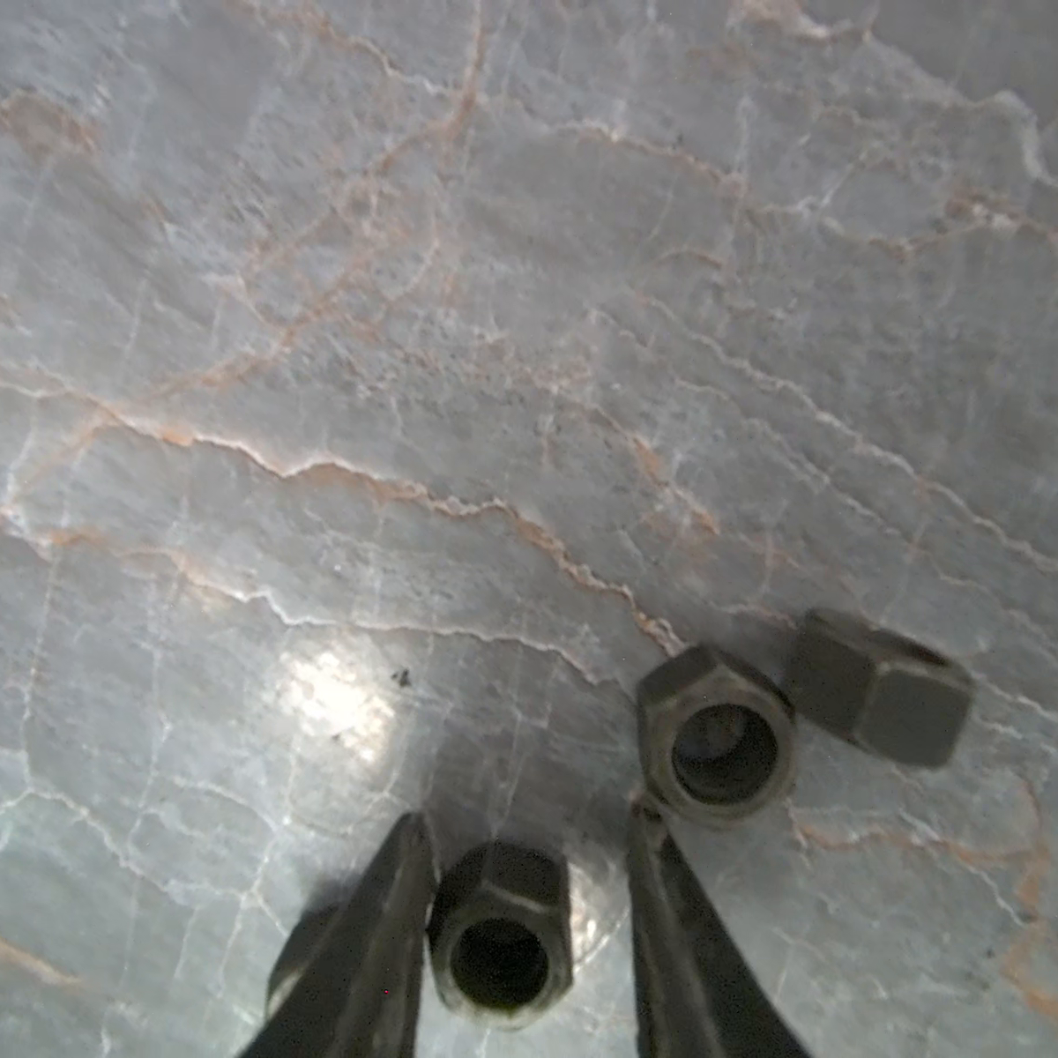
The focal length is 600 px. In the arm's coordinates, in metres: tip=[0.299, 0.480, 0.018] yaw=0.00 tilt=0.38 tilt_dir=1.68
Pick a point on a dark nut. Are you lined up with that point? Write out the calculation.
Dark nut: at (504, 925)
Going straight down, the gripper lands at: (544, 860)
Gap right in the picture ≈ -0.007 m
Gap up in the picture ≈ -0.010 m
Picture right, in the arm's axes = (cos(yaw), sin(yaw)) = (cos(0.00), sin(0.00)) = (1.000, 0.000)
Picture up, in the arm's axes = (-sin(yaw), cos(yaw)) = (0.000, 1.000)
Move = gap right × picture right + gap up × picture up = -0.007 × (1.000, 0.000) + (-0.010) × (0.000, 1.000) = (-0.007, -0.010) m
Goal = tip + move = (0.299, 0.480) + (-0.007, -0.010) = (0.292, 0.470) m
Length of the move = √((-0.007)² + (-0.010)²) = 0.012 m
Lined up (within 0.02 m)? 0.012 < 0.02, so yes
